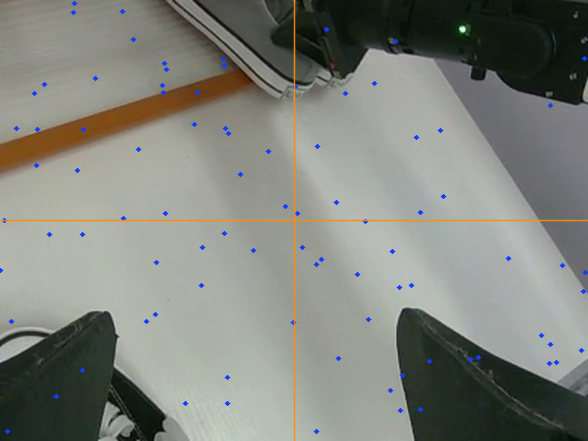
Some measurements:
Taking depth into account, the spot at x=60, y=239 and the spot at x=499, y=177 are 53.4 cm apart.
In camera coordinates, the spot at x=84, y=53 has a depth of 53.5 cm.
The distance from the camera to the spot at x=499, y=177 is 73.5 cm.
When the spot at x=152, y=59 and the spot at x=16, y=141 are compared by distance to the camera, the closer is the spot at x=16, y=141.
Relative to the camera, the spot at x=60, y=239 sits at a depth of 44.4 cm.
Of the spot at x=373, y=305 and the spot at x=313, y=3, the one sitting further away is the spot at x=373, y=305.
